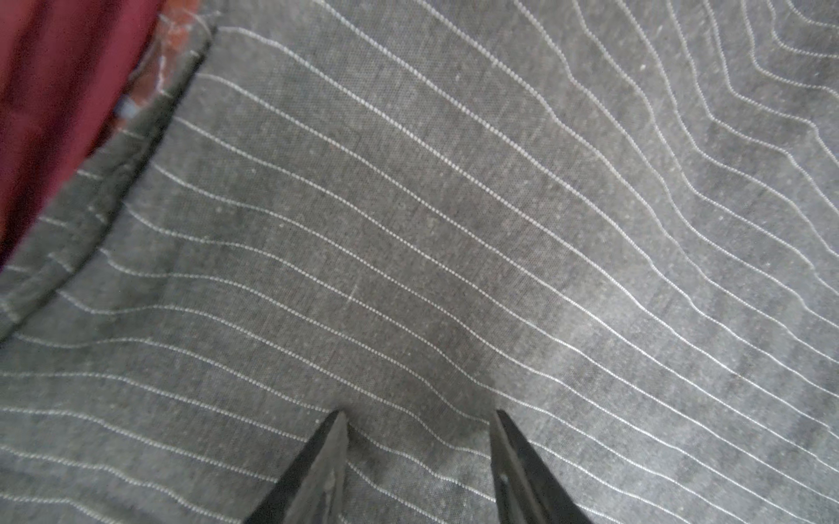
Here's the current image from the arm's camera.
Counting only the direction the gripper points, the striped cloth at column 444, row 212 is ahead of the jaw tips by 2.8 cm.
To line the gripper up with the striped cloth at column 444, row 212, it should move 0.9 cm right and 5.9 cm up.
